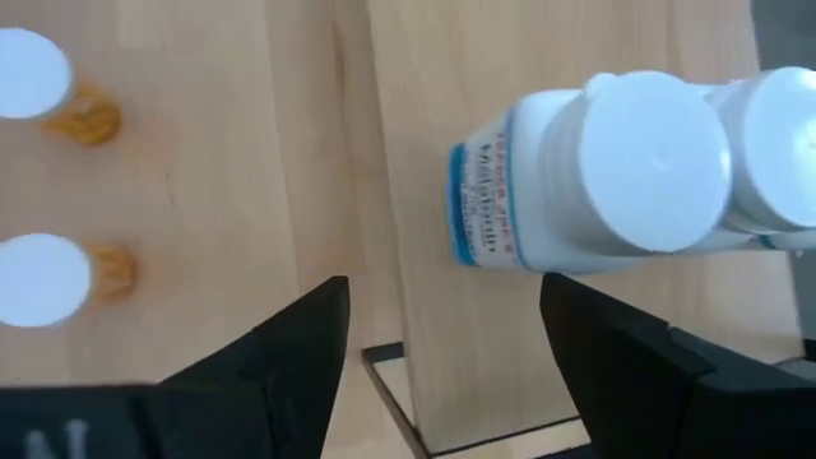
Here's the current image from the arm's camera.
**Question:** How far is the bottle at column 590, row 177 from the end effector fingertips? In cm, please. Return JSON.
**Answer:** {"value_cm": 5}

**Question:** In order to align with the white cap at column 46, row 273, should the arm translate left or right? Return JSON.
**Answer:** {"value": "left"}

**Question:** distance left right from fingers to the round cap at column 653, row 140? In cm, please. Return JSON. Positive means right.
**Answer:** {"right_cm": 4}

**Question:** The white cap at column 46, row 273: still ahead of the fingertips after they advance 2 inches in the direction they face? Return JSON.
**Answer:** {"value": true}

